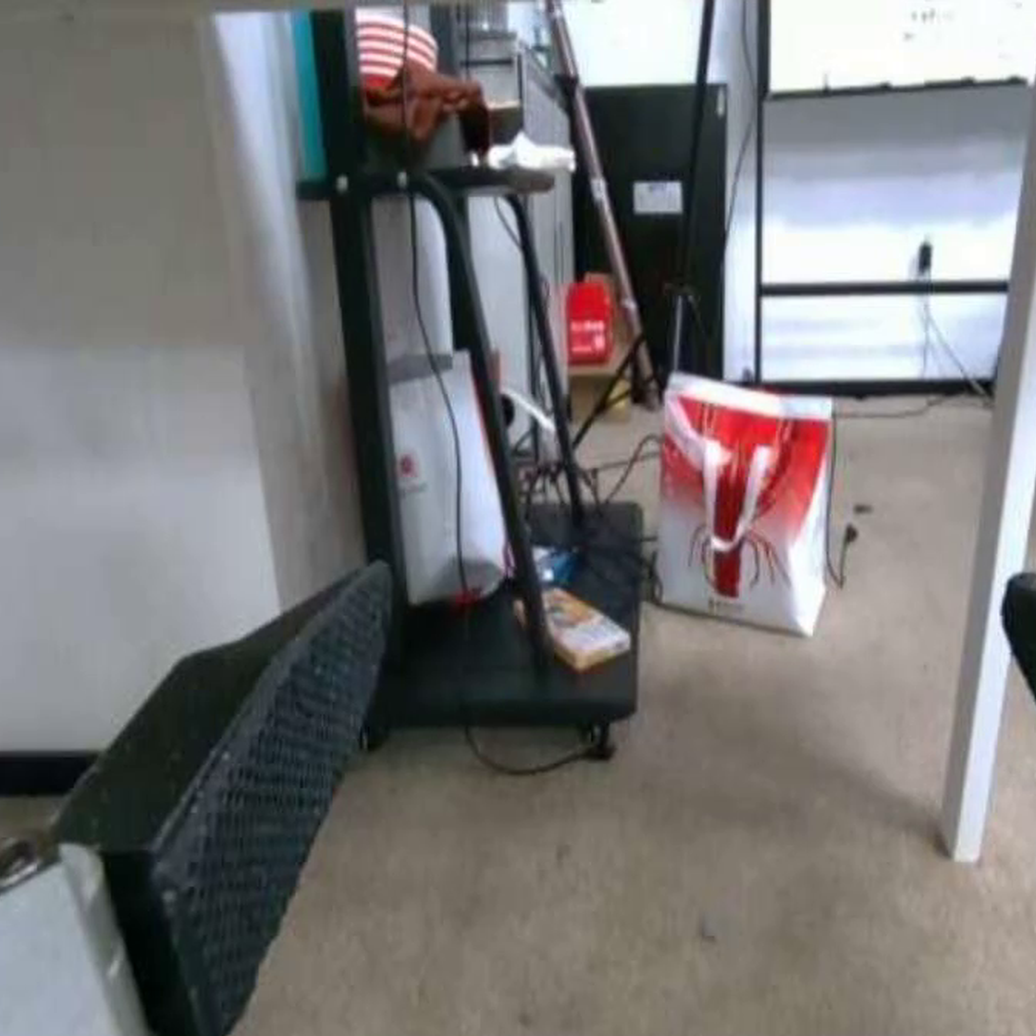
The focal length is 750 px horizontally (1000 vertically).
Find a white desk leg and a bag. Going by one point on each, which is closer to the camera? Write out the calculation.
White desk leg: pixel (1021, 444), depth ≈ 68.7 cm
Bag: pixel (744, 479), depth ≈ 123.0 cm
Compare the depths: 68.7 < 123.0
Answer: white desk leg
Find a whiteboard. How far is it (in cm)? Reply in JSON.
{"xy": [830, 51], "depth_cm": 229.7}
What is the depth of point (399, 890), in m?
0.81
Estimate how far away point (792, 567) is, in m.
1.24
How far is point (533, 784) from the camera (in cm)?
95.6
